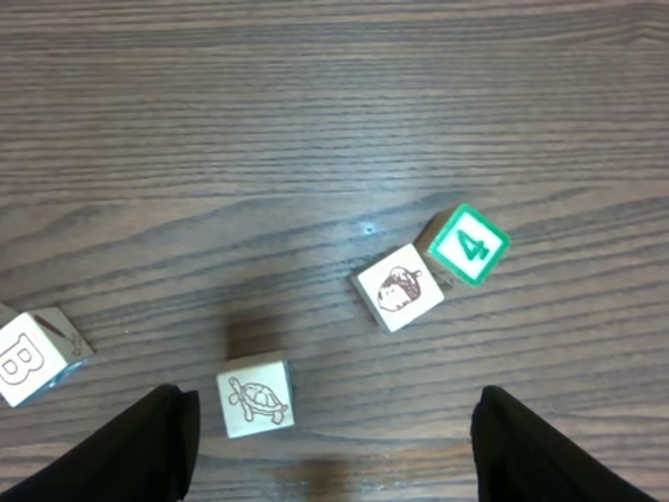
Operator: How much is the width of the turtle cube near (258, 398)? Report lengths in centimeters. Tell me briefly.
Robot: Edge to edge, the turtle cube near (258, 398) spans 3.1 centimeters.
